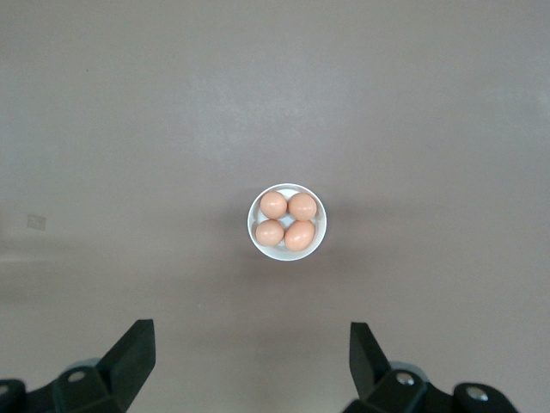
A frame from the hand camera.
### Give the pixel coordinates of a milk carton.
This image doesn't seem to have a milk carton in it.

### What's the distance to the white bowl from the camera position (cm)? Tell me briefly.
52.0 centimetres, roughly.

